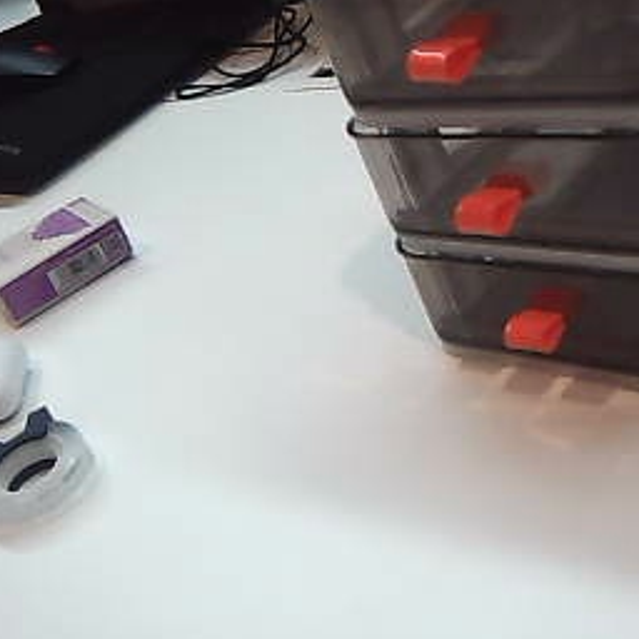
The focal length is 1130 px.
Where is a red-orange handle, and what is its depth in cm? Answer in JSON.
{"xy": [487, 205], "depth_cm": 34.9}
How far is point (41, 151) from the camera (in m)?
0.758
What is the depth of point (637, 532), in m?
0.328
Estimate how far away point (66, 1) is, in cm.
106.8
